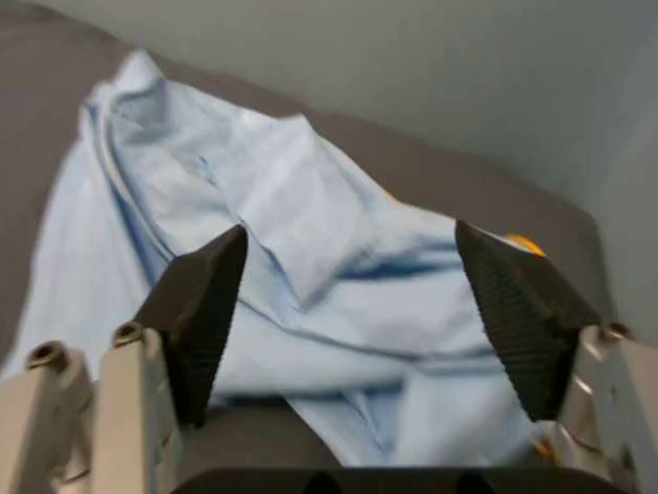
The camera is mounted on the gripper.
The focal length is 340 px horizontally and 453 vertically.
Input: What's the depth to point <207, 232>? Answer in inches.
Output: 13.6 inches
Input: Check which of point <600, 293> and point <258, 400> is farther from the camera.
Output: point <600, 293>
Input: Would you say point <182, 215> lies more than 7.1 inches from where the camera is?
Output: yep
